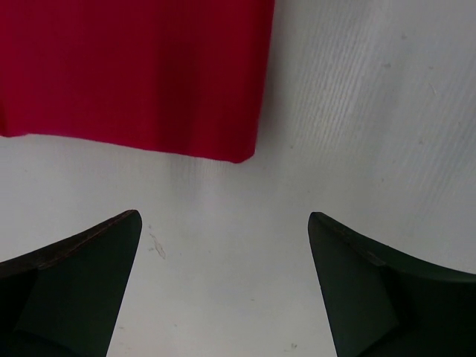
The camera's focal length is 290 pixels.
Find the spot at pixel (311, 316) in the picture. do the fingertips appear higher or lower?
higher
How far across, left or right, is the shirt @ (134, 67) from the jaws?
left: 2.2 inches
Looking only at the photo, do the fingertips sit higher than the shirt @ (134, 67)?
no
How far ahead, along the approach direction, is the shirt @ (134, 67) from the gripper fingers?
3.3 inches
